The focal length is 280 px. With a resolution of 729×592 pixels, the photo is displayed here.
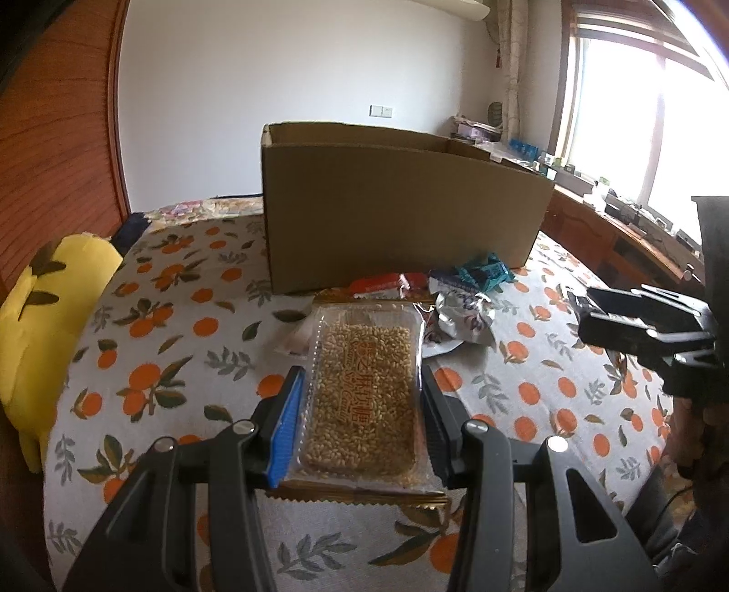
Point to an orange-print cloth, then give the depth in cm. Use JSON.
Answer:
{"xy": [182, 318], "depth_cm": 19.2}

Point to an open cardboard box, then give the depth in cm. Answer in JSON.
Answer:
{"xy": [401, 214], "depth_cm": 21.3}

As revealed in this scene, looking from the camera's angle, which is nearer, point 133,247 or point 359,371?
point 359,371

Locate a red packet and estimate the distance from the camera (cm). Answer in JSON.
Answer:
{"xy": [387, 283], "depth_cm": 22.6}

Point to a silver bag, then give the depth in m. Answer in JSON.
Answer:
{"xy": [460, 318], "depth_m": 0.201}

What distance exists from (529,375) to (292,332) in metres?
0.185

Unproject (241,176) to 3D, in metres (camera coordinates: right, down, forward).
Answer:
(-0.854, -0.887, 1.704)

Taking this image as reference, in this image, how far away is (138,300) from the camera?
201 millimetres

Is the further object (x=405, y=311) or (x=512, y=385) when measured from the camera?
(x=512, y=385)

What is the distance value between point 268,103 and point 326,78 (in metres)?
0.431

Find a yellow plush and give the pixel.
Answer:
(46, 318)

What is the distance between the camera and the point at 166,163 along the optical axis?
4.653 ft

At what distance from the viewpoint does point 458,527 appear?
0.333 feet

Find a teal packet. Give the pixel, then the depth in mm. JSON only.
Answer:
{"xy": [483, 271], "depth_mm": 269}

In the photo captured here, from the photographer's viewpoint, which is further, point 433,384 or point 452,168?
point 452,168

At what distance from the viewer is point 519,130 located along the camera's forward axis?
1.595 meters

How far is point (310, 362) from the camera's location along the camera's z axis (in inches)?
4.53

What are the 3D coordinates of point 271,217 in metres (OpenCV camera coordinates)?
(-0.063, -0.058, 0.182)

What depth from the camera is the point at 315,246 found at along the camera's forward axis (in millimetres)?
209

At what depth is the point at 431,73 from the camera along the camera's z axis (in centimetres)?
156.7

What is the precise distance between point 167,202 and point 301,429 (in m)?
2.199

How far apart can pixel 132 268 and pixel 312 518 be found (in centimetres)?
30.5

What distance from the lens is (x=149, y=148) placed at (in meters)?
1.290
